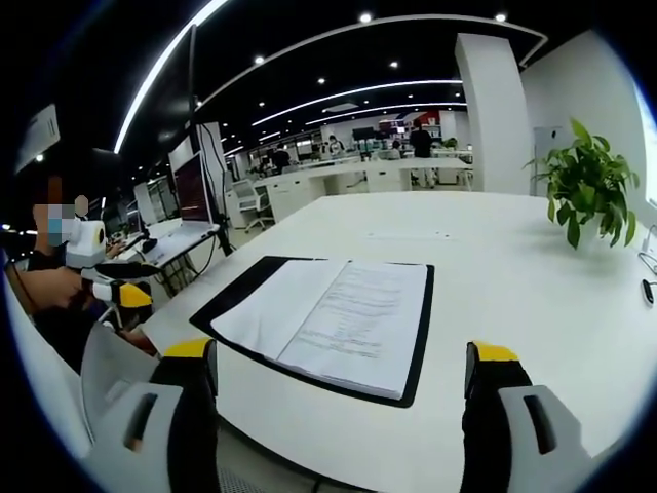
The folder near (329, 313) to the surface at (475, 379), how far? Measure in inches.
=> Around 12.2 inches
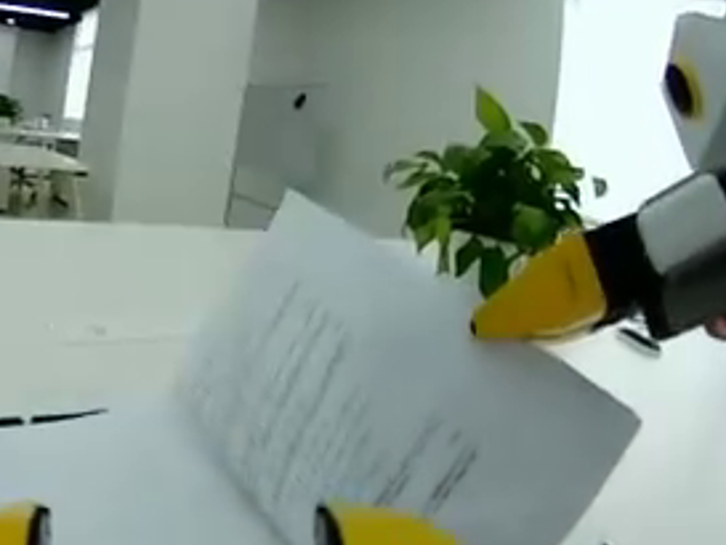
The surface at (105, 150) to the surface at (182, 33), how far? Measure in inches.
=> Around 30.5 inches
